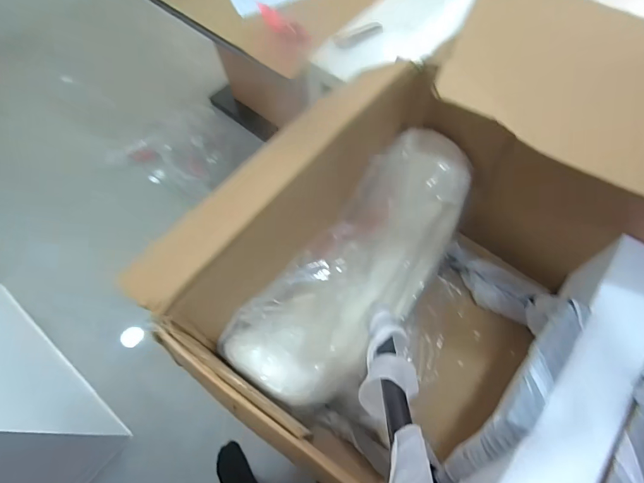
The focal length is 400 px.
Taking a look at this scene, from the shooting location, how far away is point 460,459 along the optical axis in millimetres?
608

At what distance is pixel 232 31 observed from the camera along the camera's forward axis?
117.8cm

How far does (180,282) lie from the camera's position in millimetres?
485

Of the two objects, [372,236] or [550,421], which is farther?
[372,236]

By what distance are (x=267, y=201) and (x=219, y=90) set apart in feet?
5.661

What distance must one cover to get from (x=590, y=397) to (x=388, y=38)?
31.92 inches

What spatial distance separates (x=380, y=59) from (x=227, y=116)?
4.408ft

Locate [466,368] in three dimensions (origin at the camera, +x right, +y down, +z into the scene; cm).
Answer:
(29.0, 25.5, 79.9)

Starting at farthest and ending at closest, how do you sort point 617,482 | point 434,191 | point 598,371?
1. point 434,191
2. point 598,371
3. point 617,482

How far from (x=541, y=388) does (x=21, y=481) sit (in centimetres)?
151.6

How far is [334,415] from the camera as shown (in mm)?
736

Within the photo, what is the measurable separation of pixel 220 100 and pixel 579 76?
67.35 inches

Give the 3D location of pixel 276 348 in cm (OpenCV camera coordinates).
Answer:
(-6.8, 16.0, 59.5)

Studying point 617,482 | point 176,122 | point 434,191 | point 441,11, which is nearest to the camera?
point 617,482

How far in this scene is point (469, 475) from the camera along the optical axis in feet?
1.942

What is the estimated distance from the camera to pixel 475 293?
2.727 ft

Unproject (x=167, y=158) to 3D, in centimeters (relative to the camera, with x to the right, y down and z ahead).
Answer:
(-67.0, -36.0, 172.9)

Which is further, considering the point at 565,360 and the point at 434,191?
the point at 434,191

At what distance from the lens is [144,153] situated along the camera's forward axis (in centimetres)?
184.9

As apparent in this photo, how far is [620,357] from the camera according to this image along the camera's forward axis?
0.545 m

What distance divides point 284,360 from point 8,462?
1183 mm

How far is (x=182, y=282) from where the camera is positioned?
484 mm

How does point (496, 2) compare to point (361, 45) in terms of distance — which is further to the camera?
point (361, 45)
